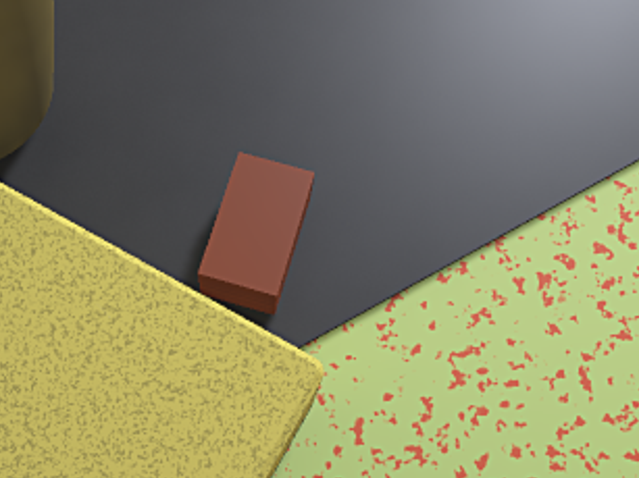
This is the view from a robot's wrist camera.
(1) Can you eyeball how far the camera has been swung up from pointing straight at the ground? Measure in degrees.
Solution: 22
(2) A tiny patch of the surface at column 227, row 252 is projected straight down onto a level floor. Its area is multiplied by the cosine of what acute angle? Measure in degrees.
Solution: 0
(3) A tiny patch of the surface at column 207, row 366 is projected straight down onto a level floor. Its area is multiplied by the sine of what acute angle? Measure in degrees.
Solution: 90
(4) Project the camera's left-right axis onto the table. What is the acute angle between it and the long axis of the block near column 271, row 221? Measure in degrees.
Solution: 75
